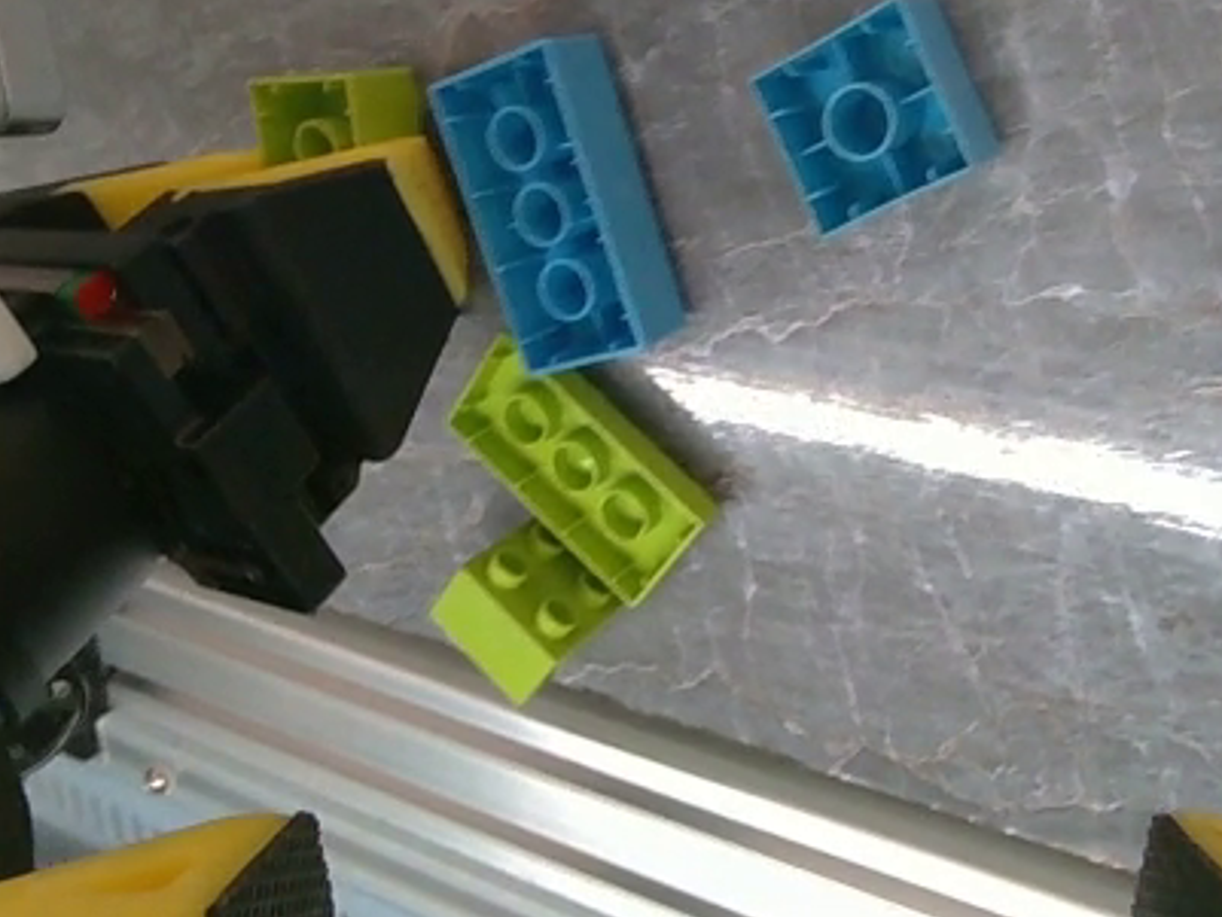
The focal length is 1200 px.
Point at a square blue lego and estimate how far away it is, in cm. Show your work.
Location: (876, 111)
Opposite edges: (785, 149), (965, 68)
Apparent size = √((965 − 785)² + (149 − 68)²) = 197 px
True size ≈ 3.4 cm
Distance = focal length × true size ÷ apparent size = 1200 × 3.4 ÷ 197 = 20.7 cm
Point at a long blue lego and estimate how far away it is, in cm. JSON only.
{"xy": [547, 205], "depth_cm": 24.8}
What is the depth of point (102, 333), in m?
0.183
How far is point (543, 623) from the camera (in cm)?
27.2
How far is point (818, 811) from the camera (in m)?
0.289
